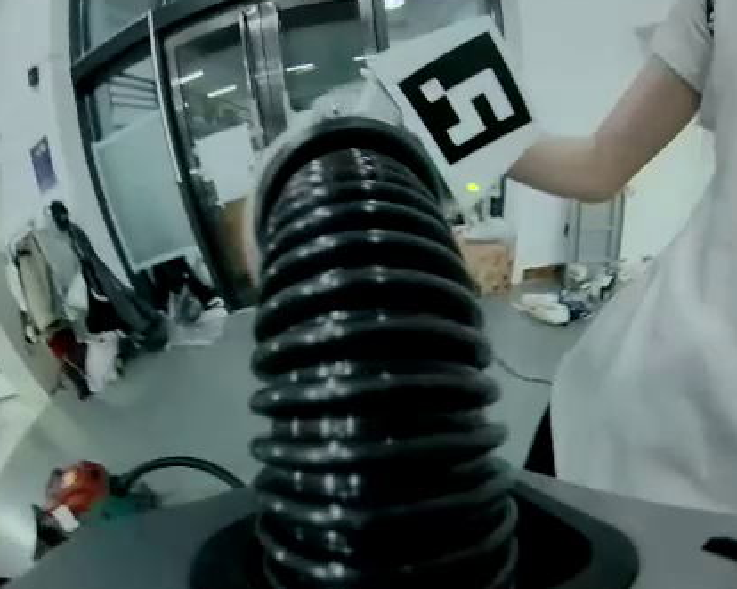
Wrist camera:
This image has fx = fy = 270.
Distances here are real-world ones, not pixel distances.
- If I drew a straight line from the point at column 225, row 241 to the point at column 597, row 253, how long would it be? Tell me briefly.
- It's about 3.38 m.
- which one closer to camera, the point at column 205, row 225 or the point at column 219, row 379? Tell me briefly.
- The point at column 219, row 379 is nearer the lens.
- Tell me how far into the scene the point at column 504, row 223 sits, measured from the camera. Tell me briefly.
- Around 2.06 m.
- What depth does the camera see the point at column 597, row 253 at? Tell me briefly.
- It's about 1.97 m away.
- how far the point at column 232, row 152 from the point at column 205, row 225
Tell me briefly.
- They're about 0.66 m apart.
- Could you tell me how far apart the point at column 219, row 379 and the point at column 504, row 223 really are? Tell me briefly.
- Somewhere around 2.43 m.
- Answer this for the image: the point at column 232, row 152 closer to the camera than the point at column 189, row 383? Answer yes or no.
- No.
